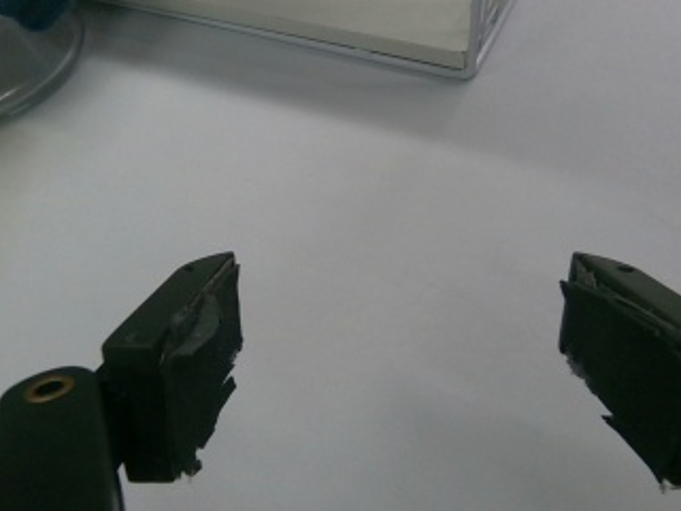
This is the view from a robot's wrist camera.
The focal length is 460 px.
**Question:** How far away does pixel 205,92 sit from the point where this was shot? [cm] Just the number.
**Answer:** 25.2

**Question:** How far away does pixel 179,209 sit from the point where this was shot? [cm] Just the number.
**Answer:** 21.3

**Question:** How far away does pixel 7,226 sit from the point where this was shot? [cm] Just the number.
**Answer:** 22.4

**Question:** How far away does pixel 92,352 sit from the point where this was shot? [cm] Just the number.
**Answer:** 18.3

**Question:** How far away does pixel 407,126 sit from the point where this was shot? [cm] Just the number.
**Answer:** 21.7

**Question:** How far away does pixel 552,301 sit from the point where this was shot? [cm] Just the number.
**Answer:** 16.4

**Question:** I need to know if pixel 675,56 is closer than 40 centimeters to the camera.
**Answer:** Yes.

